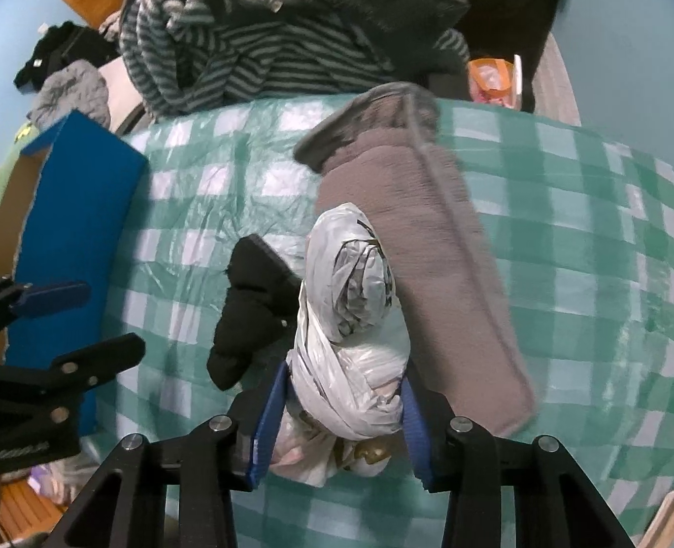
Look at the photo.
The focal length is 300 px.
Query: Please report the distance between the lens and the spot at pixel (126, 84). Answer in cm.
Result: Around 78.2 cm
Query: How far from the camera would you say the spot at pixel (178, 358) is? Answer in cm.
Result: Around 20.9 cm
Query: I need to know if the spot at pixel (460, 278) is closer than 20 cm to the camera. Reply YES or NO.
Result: YES
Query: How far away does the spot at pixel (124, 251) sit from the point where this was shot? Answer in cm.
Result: Around 24.7 cm
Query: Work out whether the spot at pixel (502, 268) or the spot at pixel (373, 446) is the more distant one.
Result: The spot at pixel (502, 268)
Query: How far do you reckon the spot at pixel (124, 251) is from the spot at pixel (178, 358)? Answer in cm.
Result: Around 13.0 cm
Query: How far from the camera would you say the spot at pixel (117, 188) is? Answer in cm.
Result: Around 23.8 cm
